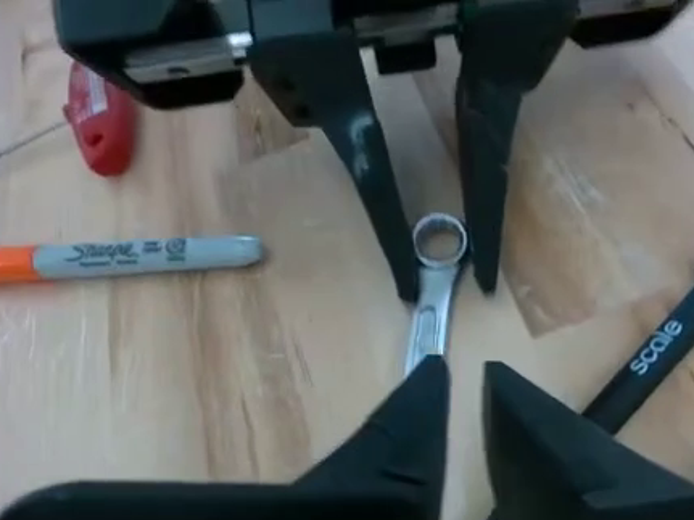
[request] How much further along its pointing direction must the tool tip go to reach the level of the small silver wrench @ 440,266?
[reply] roughly 2.6 in
